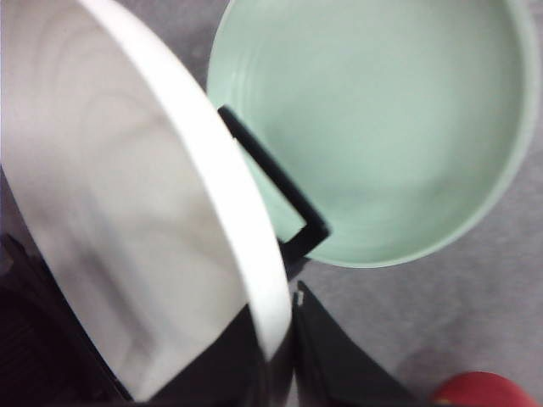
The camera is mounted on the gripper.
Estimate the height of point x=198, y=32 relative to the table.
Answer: Approximately 0 mm.
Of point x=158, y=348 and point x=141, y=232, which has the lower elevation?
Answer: Point x=158, y=348.
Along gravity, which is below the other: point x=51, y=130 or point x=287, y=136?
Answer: Point x=287, y=136.
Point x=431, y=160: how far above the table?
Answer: Approximately 104 mm.
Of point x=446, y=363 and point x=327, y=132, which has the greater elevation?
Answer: Point x=327, y=132.
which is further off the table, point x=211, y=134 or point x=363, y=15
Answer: Point x=211, y=134.
